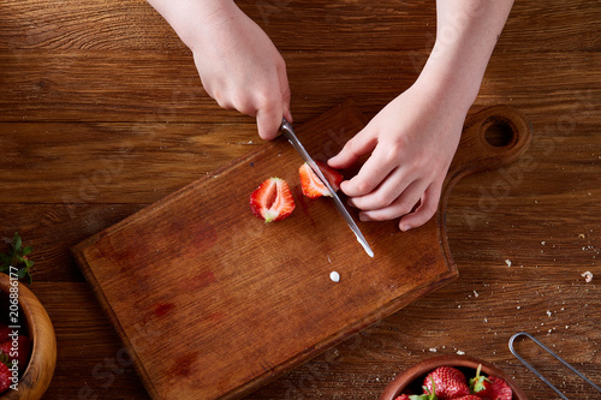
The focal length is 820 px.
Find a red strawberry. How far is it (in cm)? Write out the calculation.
Location: (272, 200)
Endpoints: (255, 214), (287, 186)
Apparent size = √((287 − 255)² + (214 − 186)²) = 43 px
Real size ≈ 3.6 cm
Depth = focal length × real size ÷ apparent size = 820 × 3.6 ÷ 43 = 68.7 cm
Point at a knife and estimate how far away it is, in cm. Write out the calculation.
Location: (332, 191)
Endpoints: (283, 120), (373, 256)
Apparent size = √((373 − 283)² + (256 − 120)²) = 163 px
Real size ≈ 13.8 cm
Depth = focal length × real size ÷ apparent size = 820 × 13.8 ÷ 163 = 69.4 cm
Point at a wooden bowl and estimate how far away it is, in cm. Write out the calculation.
Location: (440, 360)
Endpoints: (388, 383), (507, 375)
Apparent size = √((507 − 388)² + (383 − 375)²) = 119 px
Real size ≈ 9.4 cm
Depth = focal length × real size ÷ apparent size = 820 × 9.4 ÷ 119 = 64.8 cm
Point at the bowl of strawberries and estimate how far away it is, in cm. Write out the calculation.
Location: (452, 381)
Endpoints: (391, 382), (515, 382)
Apparent size = 515 − 391 = 124 px
Real size ≈ 9.7 cm
Depth = focal length × real size ÷ apparent size = 820 × 9.7 ÷ 124 = 64.1 cm
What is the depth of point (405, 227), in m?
0.700
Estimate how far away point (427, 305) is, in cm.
71.5
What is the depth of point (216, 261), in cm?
69.7
